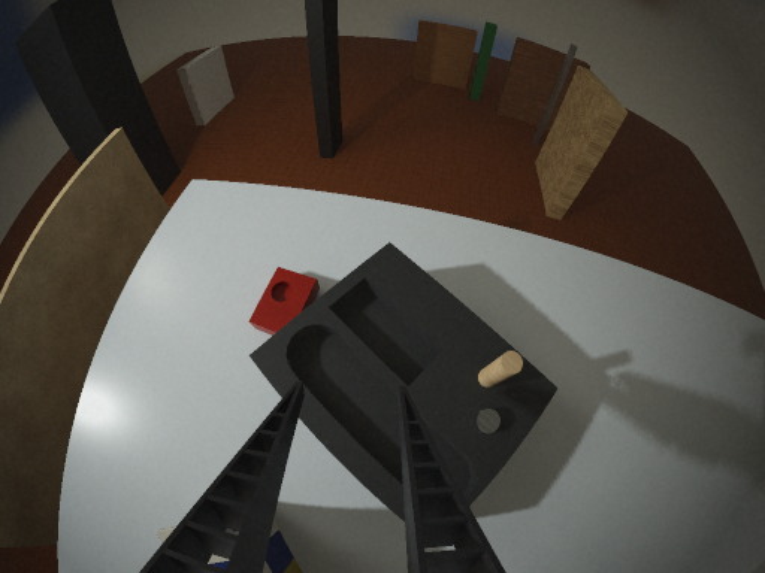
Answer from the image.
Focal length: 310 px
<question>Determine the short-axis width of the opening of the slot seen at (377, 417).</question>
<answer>5 centimetres</answer>
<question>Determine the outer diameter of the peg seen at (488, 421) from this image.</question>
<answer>2 centimetres</answer>
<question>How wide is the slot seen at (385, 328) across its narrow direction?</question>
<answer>4 centimetres</answer>
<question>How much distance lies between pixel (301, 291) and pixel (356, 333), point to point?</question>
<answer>8 centimetres</answer>
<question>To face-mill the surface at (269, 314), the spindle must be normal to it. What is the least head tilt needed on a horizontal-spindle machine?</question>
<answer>90°</answer>
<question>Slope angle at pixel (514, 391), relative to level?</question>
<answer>0°</answer>
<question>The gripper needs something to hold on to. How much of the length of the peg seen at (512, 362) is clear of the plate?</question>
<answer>5 centimetres</answer>
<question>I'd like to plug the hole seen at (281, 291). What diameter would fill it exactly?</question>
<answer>2 centimetres</answer>
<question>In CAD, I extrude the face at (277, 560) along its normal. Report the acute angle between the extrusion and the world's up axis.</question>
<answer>90°</answer>
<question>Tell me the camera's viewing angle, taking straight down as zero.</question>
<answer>29°</answer>
